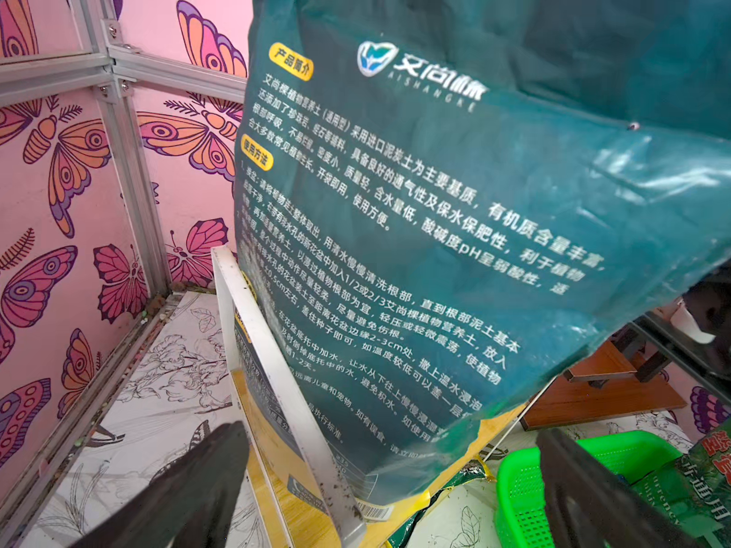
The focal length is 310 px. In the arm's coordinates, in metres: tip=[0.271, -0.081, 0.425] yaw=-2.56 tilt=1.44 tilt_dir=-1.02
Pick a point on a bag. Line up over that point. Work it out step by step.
Bag: at (505, 168)
Going straight down, the gripper lands at: (358, 521)
Error right in the image: about 0.017 m
Error up in the image: about 0.040 m
Image right, in the arm's axes = (cos(yaw), sin(yaw)) = (cos(-2.56), sin(-2.56)) = (-0.836, -0.549)
Image up, in the arm's axes = (-sin(yaw), cos(yaw)) = (0.549, -0.836)
Move = error right * image right + error up * image up = 0.017 * (-0.836, -0.549) + 0.040 * (0.549, -0.836) = (0.008, -0.043) m
Target = tip + move = (0.271, -0.081) + (0.008, -0.043) = (0.279, -0.124) m
Length of the move = sqrt(0.008^2 + (-0.043)^2) = 0.044 m
Lined up before the move (within 0.02 m)? 0.044 >= 0.02, so no
